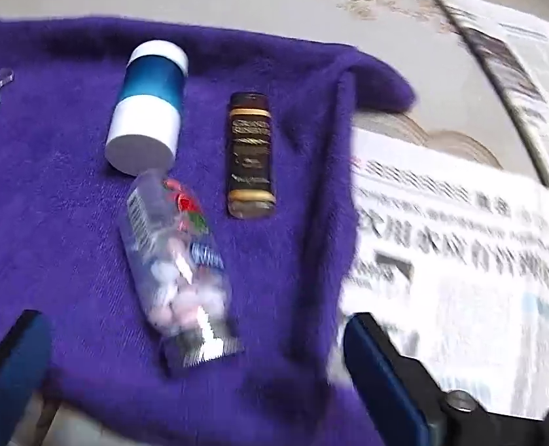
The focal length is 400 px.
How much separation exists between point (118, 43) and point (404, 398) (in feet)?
0.820

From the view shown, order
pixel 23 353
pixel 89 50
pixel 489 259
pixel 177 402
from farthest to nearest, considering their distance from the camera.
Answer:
pixel 89 50, pixel 489 259, pixel 177 402, pixel 23 353

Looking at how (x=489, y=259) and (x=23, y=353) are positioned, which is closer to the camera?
(x=23, y=353)

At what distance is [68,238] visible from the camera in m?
0.183

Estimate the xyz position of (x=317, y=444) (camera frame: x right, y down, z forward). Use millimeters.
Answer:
(19, 81, 134)

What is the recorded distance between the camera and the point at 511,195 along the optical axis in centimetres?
22.7

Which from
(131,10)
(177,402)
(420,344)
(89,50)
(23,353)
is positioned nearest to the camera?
(23,353)

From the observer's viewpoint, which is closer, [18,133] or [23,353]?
[23,353]

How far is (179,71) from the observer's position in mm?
210

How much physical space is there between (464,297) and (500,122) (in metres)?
0.153

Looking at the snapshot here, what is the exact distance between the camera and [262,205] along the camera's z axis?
196 mm

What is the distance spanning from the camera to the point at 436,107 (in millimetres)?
266

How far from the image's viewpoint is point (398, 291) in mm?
196

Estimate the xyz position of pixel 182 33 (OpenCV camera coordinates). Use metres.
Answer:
(-0.053, -0.116, 0.222)

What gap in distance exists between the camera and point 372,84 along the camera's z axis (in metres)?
0.228

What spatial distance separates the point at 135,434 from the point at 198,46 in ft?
0.696

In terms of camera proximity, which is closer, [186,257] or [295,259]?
[186,257]

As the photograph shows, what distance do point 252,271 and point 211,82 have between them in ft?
0.406

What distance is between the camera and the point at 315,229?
18.3cm

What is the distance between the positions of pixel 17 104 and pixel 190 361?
210mm

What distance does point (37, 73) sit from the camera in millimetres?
236

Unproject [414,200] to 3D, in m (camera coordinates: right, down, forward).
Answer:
(0.081, -0.012, 0.222)

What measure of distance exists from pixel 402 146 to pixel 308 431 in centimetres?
17.8
